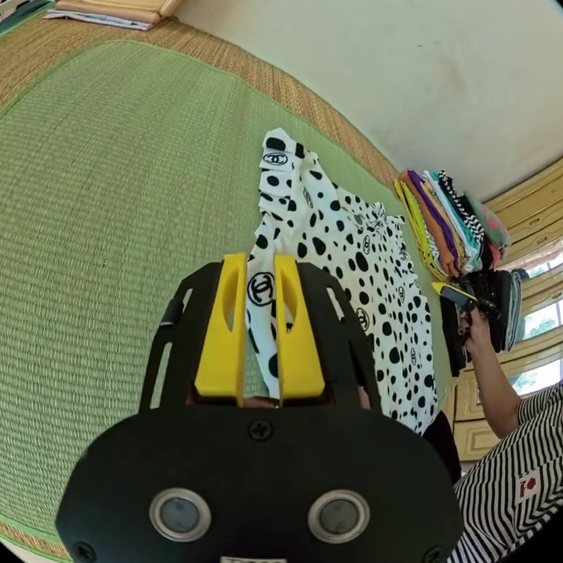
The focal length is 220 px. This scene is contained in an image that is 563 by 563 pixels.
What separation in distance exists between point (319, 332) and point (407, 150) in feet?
3.300

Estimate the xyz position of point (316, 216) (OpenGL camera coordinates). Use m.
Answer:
(0.050, 0.092, -0.302)

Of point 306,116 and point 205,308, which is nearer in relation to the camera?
point 205,308

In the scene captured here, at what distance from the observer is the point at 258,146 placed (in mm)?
281

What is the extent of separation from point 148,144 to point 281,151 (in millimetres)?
173

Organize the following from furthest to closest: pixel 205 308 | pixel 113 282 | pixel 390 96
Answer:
pixel 390 96 → pixel 113 282 → pixel 205 308

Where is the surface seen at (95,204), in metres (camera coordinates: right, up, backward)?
(-0.154, 0.062, -0.134)

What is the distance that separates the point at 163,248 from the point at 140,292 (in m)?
0.043

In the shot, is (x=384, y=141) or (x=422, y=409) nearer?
(x=422, y=409)

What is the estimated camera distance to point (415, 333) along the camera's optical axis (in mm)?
438

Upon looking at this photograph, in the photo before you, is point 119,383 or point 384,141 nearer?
point 119,383

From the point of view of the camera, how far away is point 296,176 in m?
0.275

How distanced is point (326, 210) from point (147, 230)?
0.250 meters

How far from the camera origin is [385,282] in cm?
39.4

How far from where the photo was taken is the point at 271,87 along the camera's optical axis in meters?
0.370

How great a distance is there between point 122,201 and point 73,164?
0.067 metres

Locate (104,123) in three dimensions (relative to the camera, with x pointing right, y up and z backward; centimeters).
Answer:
(-18.4, 16.5, -14.4)

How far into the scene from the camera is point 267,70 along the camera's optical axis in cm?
38.8

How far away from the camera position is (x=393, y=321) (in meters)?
0.375

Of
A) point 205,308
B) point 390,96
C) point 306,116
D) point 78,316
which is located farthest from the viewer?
point 390,96

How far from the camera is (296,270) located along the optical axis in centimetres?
11.0

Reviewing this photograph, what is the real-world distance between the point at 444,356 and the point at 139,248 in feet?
2.634

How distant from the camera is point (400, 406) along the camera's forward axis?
1.051ft
